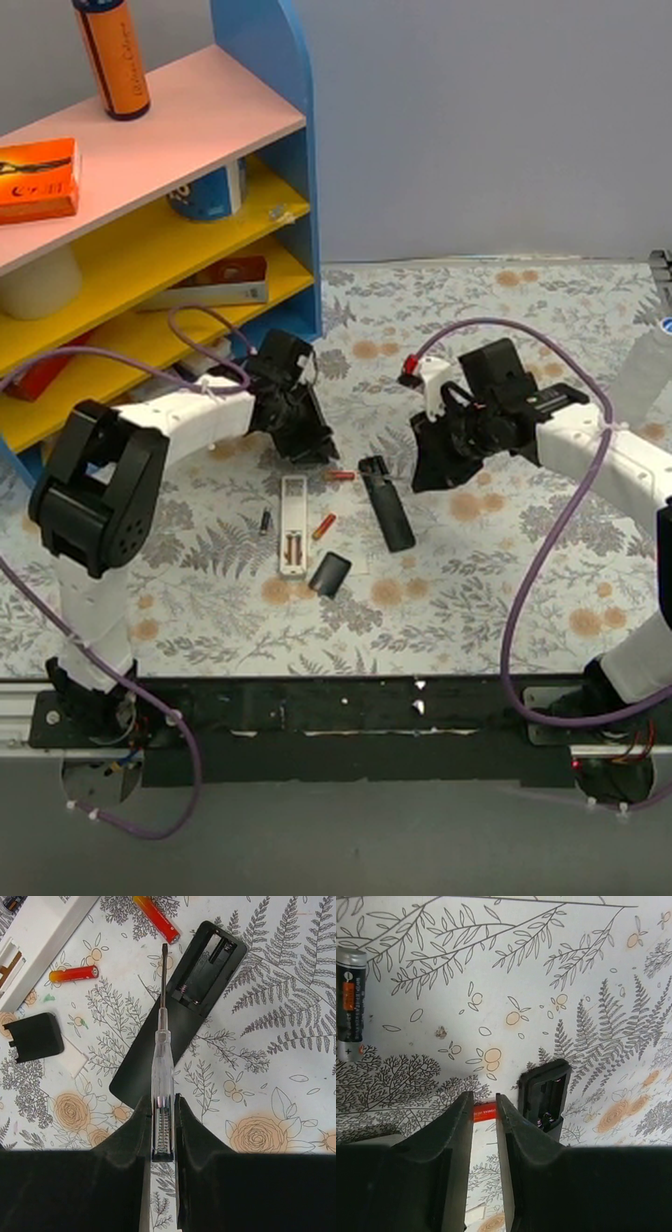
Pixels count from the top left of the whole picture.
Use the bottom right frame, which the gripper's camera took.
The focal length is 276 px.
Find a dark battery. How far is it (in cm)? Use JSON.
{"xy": [351, 1006], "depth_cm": 9.8}
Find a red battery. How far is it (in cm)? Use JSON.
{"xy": [483, 1109], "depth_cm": 17.2}
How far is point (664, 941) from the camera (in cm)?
17.6
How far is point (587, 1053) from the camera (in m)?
0.203
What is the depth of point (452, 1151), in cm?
7.2
